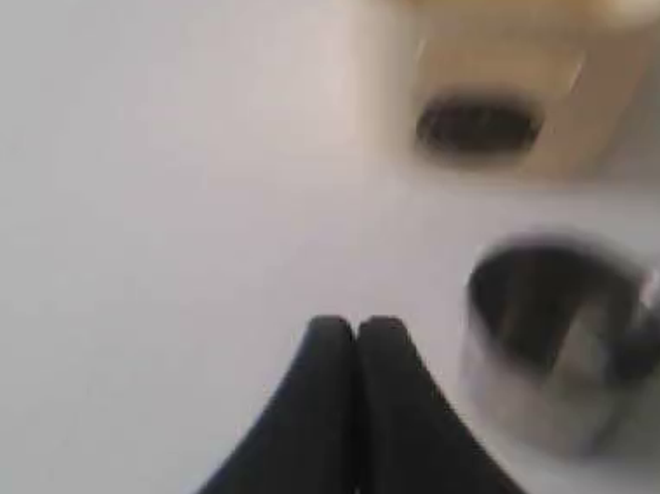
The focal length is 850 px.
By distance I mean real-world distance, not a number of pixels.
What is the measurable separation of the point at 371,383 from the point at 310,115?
1.543ft

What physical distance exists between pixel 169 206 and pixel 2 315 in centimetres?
10.7

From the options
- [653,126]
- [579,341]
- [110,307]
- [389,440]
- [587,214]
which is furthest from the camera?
[653,126]

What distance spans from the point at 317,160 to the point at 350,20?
0.109m

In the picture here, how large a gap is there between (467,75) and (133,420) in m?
0.233

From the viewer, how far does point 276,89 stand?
575 mm

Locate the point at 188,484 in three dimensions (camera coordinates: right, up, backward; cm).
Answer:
(-6.1, -10.1, -38.6)

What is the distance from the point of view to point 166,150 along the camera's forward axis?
52.9 cm

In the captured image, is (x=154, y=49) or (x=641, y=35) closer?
(x=641, y=35)

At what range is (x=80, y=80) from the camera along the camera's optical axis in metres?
0.571

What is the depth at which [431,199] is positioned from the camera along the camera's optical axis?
509 mm

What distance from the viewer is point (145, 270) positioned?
1.523 feet

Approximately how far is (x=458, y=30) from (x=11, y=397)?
0.271 m

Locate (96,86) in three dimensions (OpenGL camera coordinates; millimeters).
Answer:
(-156, 107, -567)

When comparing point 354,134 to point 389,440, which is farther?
point 354,134

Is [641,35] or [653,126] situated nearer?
[641,35]

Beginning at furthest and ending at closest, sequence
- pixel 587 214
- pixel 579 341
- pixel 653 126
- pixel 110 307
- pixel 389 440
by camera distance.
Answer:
pixel 653 126 → pixel 587 214 → pixel 110 307 → pixel 579 341 → pixel 389 440

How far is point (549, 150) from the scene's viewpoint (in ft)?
1.607

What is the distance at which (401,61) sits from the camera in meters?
0.434

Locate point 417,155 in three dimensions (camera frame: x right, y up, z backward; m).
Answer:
(0.052, 0.054, -0.505)

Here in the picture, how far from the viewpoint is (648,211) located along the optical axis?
1.673 feet

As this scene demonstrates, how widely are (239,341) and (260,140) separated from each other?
0.504 feet

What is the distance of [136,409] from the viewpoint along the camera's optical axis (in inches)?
16.10
